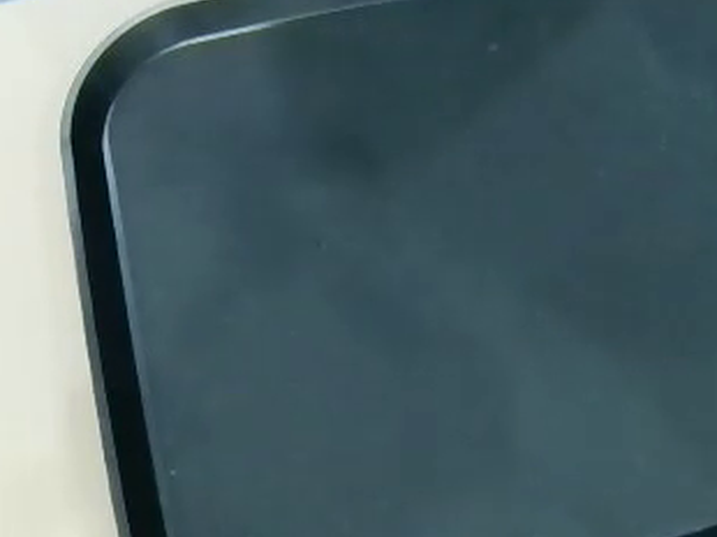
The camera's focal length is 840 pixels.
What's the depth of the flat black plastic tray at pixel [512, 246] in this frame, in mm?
Maybe 315 millimeters.
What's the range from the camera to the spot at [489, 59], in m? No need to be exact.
Maybe 0.34 meters.
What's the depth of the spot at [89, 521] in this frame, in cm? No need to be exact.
It's about 28 centimeters away.
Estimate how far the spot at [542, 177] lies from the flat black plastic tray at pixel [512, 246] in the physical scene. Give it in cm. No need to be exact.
approx 3 centimeters
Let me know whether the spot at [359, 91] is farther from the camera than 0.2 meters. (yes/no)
Yes.
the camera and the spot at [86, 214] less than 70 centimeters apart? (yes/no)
Yes.
